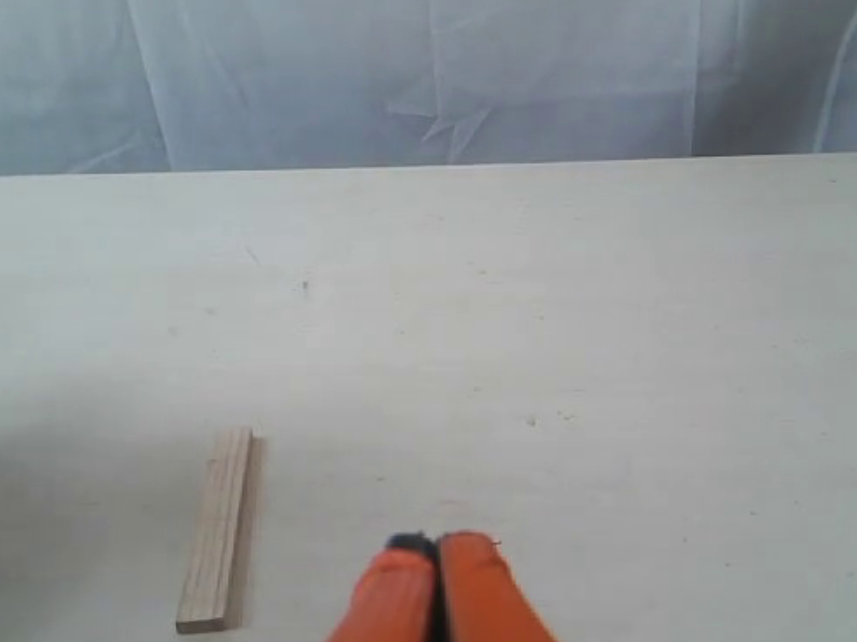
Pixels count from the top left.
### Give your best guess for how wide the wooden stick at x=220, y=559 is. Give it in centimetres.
2.0 cm

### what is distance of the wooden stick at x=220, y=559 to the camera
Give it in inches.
13.2 in

